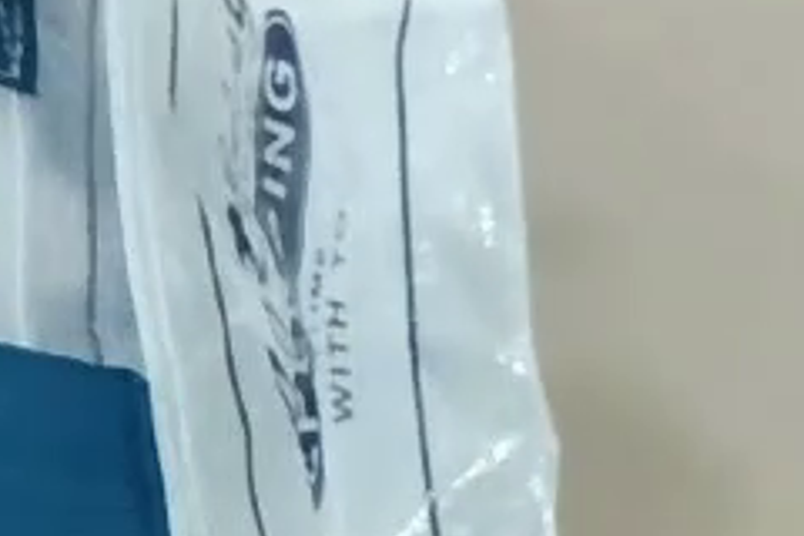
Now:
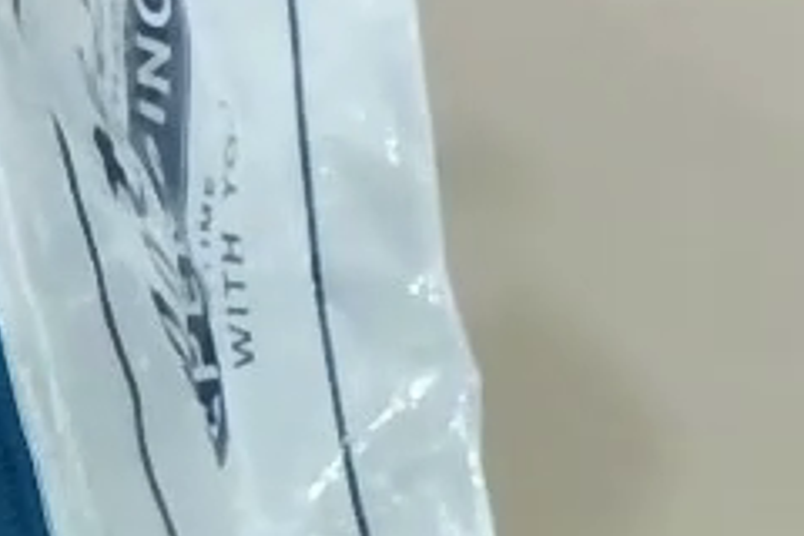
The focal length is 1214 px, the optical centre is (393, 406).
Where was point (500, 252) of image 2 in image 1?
[584, 326]
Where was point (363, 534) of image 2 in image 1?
out of view
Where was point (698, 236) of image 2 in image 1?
[767, 317]
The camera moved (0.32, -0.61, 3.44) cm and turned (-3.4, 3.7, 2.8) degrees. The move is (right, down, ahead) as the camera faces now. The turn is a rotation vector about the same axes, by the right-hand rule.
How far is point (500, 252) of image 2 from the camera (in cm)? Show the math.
In image 1: (584, 326)
Lens distortion: small
Corrected for the turn = (584, 326) rotated by (3.4, -3.7, -2.8) degrees = (499, 247)
Disparity in y = 247 − 252 = -5 px, too small to triangulate
Estimated depth ≈ 39.3 cm
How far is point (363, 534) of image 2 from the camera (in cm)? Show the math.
In image 1: out of view, so can't triangulate
Estimated depth ≈ 38.0 cm
